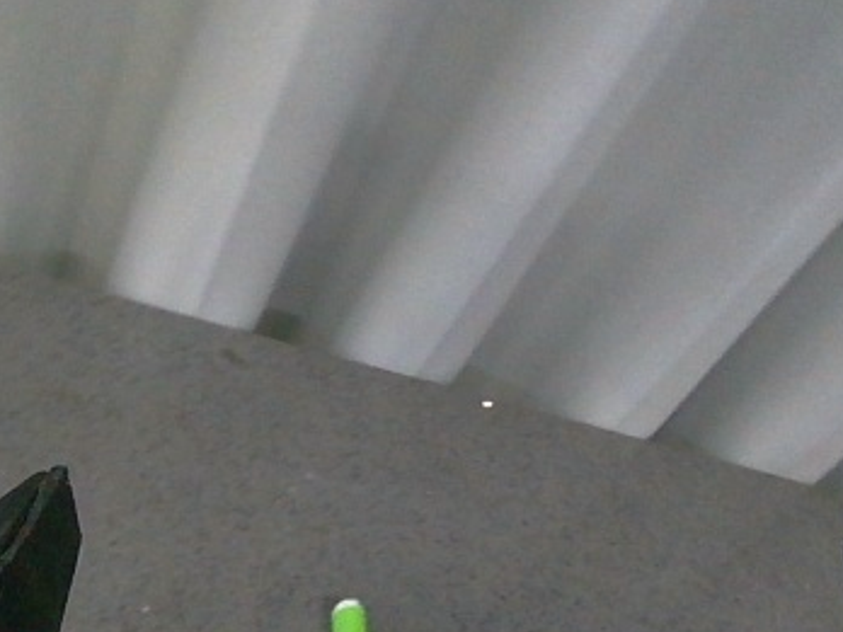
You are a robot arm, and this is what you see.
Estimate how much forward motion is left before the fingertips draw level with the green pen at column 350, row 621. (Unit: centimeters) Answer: 23.7
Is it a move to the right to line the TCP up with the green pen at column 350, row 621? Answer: No.
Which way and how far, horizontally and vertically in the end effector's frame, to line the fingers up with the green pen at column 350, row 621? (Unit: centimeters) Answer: 1.7 to the left / 27.9 down
